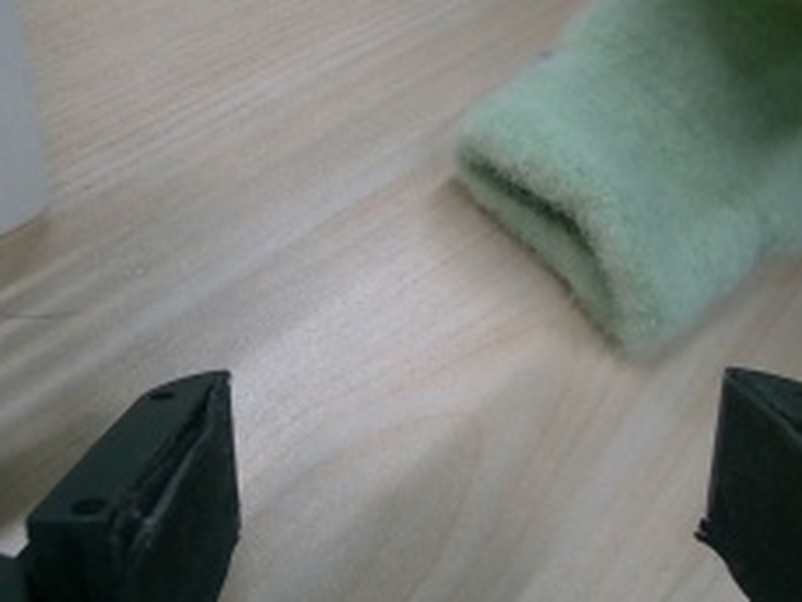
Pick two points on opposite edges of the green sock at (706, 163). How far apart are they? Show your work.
True size ≈ 6.6 cm
Edges: (577, 20), (786, 251)
Apparent size = √((786 − 577)² + (251 − 20)²) = 312 px
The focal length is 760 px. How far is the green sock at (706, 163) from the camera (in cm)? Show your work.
Distance from the camera = focal length × true size / apparent size = 760 × 6.6 / 312 = 16.1 cm
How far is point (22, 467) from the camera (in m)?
0.113
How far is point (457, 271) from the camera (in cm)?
15.1
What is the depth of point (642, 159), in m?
0.147
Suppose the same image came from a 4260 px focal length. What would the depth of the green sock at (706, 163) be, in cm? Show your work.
Distance from the camera = focal length × true size / apparent size = 4260 × 6.6 / 312 = 90.1 cm
